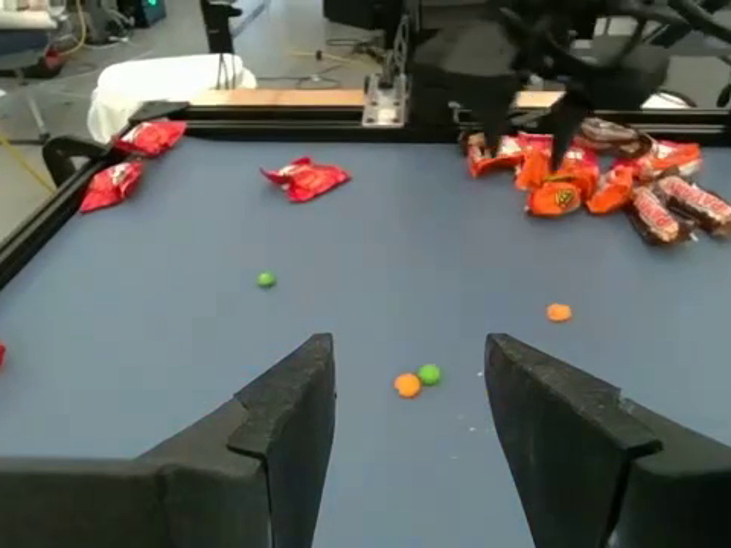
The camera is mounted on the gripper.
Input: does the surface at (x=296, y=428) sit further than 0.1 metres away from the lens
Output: no
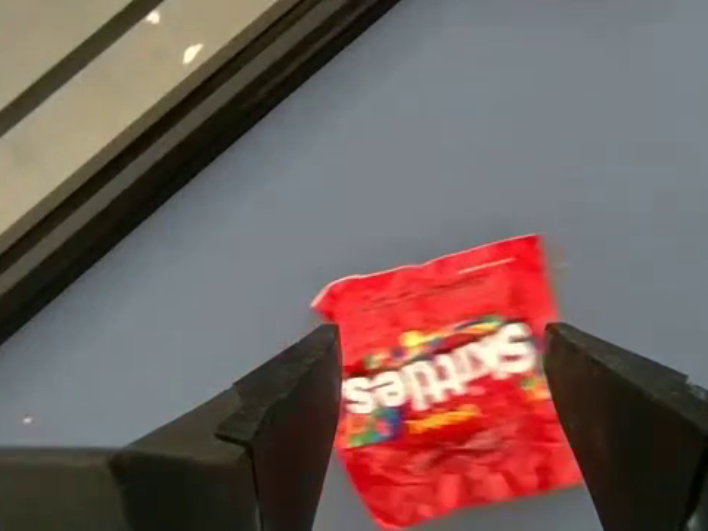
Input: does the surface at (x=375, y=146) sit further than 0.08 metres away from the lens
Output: yes
